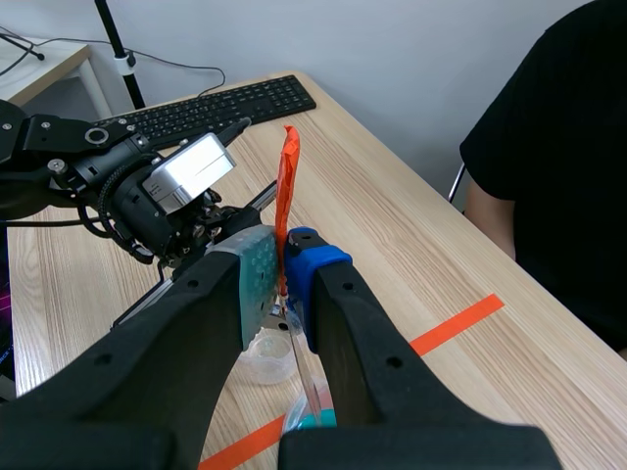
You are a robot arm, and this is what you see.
Please tell me the depth of point (355, 320) as seen from the camera. Answer in millimeters. Around 77 mm.
Report the depth value at point (260, 180). Answer in millimeters. Around 632 mm.
Guess how far point (559, 319) is from the lens. Answer in millimeters. Around 469 mm.
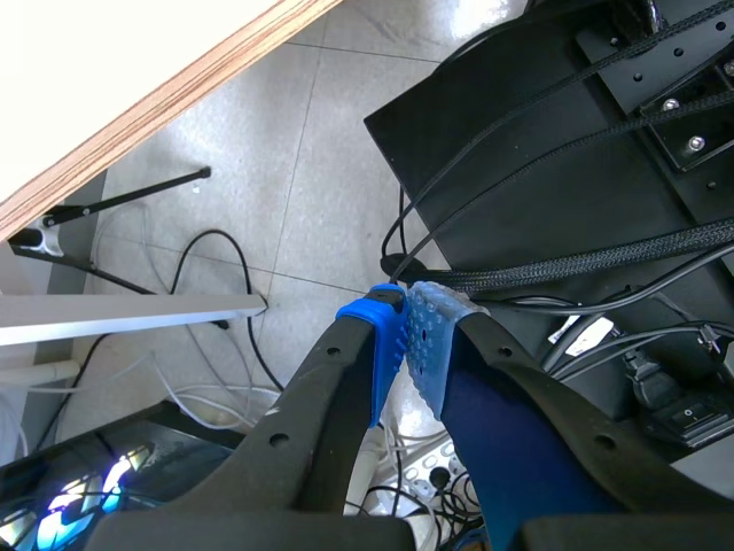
Please tell me the depth of point (401, 85) as seen from the camera. Answer in millimeters. Around 862 mm.
Report the depth value at point (93, 449). Answer in millimeters. Around 735 mm.
Guess how far point (17, 504) is from the lens. Answer in millimeters. Around 604 mm.
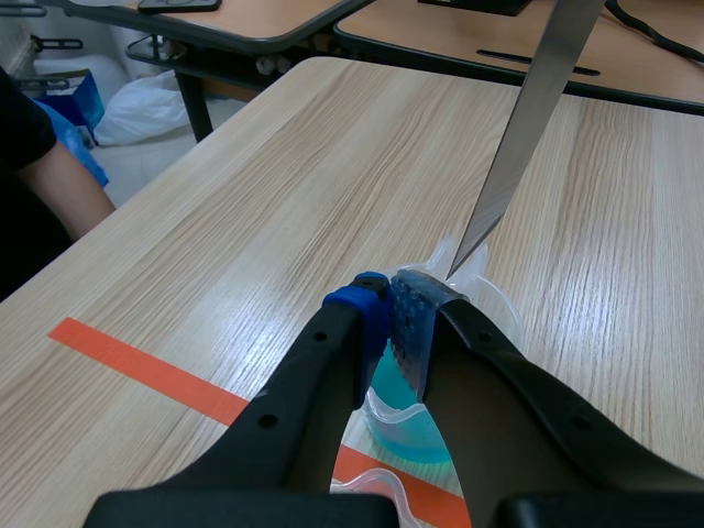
Please tell me the depth of point (305, 392) as seen from the camera. Answer in millimeters. Around 74 mm.
Report the depth value at point (564, 121). Answer in millimeters. Around 521 mm.
Guess how far point (388, 39) is from the lens. Answer in millimeters. Around 709 mm.
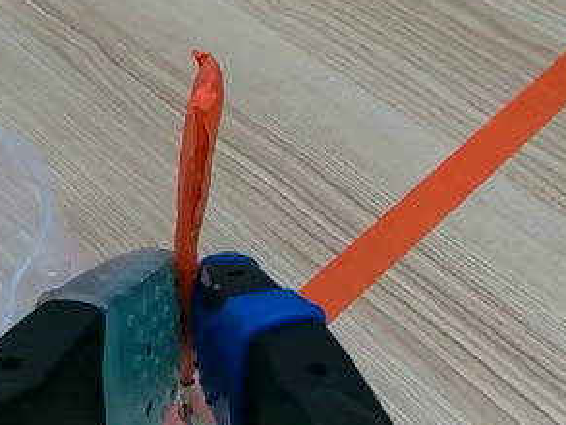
Please tell me the depth of point (451, 395) as seen from the camera. Answer in millimeters. Around 281 mm.
Report the depth value at point (379, 91). Answer in millimeters. Around 372 mm.
Guess how far point (66, 101) is from the lens. Answer in millimeters. Around 405 mm.
